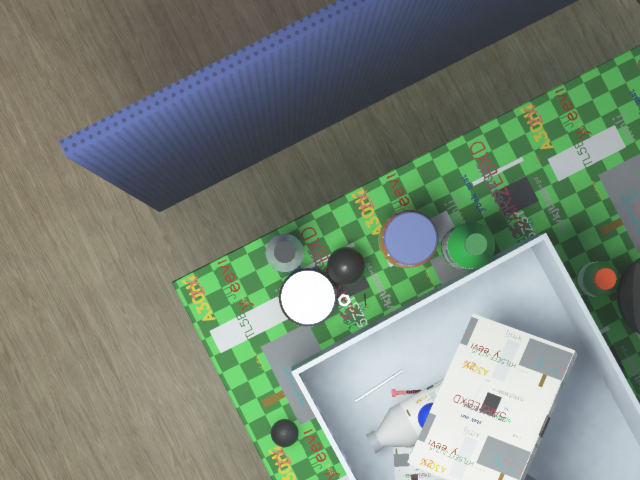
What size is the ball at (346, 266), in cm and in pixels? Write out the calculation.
Real size ≈ 5.5 cm
Endpoints: (346, 247), (346, 285)
Apparent size = 285 - 247 = 38 px
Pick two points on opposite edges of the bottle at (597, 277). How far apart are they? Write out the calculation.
Real size ≈ 4.9 cm
Endpoints: (597, 262), (597, 296)
Apparent size = 296 - 262 = 34 px
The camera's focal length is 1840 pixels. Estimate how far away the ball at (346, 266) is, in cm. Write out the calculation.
Distance = focal length × real size / apparent size = 1840 × 5.5 / 38 = 266.3 cm
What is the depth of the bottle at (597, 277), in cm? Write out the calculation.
Distance = focal length × real size / apparent size = 1840 × 4.9 / 34 = 265.2 cm
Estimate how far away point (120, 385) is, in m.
3.605
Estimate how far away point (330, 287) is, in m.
2.665
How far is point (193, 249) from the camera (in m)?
3.615
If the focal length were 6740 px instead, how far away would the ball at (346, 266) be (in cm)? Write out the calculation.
Distance = focal length × real size / apparent size = 6740 × 5.5 / 38 = 975.5 cm
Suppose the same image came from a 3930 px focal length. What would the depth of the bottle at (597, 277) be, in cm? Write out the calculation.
Distance = focal length × real size / apparent size = 3930 × 4.9 / 34 = 566.4 cm
